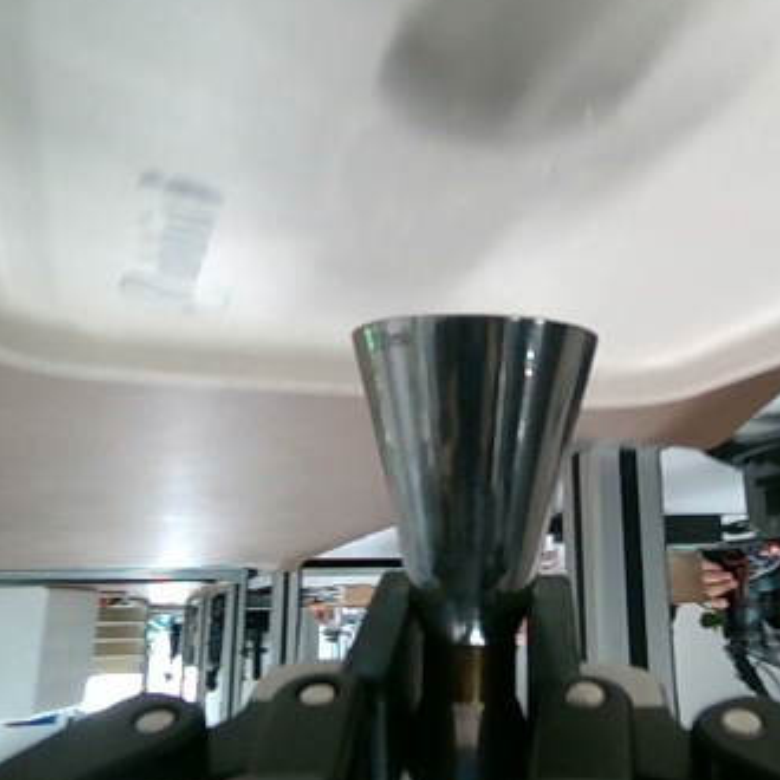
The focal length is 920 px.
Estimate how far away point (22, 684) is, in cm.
208.0
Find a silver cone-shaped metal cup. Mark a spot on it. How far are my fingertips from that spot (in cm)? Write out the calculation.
Where the fingertips would meet: pixel (472, 661), depth ≈ 16.4 cm
Silver cone-shaped metal cup: pixel (471, 398), depth ≈ 13.2 cm
Forward = object depth − fingertip depth = 13.2 − 16.4 = -3.2 cm
Right of the fingertips ≈ 0.2 cm
Down from the fingertips ≈ -5.0 cm
Distance = √(forward² + right² + down²) = √((-3.2)² + 0.2² + (-5.0)²) = 5.9 cm
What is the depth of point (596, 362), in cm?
31.9
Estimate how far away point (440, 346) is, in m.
0.131
